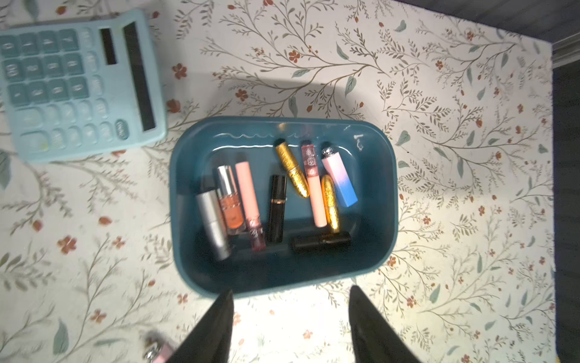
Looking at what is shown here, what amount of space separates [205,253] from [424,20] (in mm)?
468

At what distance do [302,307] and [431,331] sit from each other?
238 millimetres

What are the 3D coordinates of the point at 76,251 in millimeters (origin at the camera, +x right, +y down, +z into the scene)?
(-226, 69, 215)

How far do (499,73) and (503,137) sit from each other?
112 mm

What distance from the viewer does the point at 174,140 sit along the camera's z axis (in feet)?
0.79

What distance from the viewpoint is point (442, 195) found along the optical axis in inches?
13.65

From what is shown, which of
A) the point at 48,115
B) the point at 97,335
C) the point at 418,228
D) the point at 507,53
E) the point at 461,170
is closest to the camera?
the point at 48,115

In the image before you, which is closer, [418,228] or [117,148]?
[117,148]

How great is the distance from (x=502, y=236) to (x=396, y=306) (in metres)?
0.26

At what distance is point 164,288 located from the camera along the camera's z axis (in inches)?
9.33

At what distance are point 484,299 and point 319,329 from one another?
0.33 metres

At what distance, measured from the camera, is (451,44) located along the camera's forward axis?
0.35 metres

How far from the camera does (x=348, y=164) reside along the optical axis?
29.4cm

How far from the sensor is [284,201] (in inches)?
10.08

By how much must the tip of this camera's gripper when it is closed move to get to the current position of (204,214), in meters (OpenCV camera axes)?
(-0.093, -0.016, 0.128)

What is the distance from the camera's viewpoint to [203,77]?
0.812 ft

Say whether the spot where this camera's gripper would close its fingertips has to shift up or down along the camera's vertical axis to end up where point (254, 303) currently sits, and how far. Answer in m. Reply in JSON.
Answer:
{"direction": "down", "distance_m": 0.098}

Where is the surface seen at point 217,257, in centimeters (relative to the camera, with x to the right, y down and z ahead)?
(-8.0, 7.9, 22.7)

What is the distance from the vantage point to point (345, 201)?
0.900 feet

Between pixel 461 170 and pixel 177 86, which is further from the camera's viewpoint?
pixel 461 170

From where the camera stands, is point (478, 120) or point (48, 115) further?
point (478, 120)

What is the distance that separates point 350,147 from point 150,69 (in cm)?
24.1

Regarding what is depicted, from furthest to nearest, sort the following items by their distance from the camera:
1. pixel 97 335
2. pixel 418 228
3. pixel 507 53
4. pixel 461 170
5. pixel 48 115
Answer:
1. pixel 507 53
2. pixel 461 170
3. pixel 418 228
4. pixel 97 335
5. pixel 48 115

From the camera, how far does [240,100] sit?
10.23 inches

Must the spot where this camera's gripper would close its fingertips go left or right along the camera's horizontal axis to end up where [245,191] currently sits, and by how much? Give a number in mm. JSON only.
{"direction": "left", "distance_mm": 53}

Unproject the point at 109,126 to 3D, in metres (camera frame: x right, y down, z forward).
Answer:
(-0.180, -0.051, 0.202)

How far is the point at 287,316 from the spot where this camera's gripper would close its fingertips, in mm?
216
